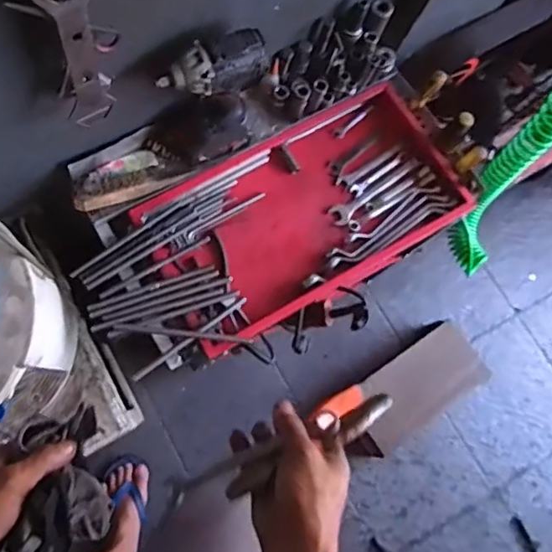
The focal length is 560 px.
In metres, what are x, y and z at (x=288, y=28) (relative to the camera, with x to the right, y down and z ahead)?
(0.015, -0.363, 0.794)

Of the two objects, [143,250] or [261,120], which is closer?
[143,250]

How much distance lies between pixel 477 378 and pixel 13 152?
3.458ft

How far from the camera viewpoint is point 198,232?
85.8cm

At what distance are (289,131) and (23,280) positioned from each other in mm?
486

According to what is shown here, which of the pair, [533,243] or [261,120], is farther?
[533,243]

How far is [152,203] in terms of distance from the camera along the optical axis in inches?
32.83

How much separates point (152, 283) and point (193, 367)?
500 mm

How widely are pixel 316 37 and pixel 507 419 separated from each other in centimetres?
99.4

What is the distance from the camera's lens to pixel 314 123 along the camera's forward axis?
0.905 metres

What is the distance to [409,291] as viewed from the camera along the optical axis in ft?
4.691

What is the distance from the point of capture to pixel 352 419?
22.04 inches

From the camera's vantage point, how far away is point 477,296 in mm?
1473

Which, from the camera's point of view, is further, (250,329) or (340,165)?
(340,165)

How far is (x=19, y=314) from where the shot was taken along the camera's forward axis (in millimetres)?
589

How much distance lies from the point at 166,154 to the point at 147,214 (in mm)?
108

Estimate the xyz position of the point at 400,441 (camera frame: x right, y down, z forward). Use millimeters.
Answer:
(258, 354, 1341)

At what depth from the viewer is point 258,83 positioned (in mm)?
900

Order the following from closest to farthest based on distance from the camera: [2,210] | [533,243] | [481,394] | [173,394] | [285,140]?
[2,210] → [285,140] → [173,394] → [481,394] → [533,243]

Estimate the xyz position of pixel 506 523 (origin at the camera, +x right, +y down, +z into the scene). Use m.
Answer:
(0.478, 0.523, 1.375)

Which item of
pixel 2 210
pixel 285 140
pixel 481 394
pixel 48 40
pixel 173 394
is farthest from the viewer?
pixel 481 394

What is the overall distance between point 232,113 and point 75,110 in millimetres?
268

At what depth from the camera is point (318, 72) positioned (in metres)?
0.893
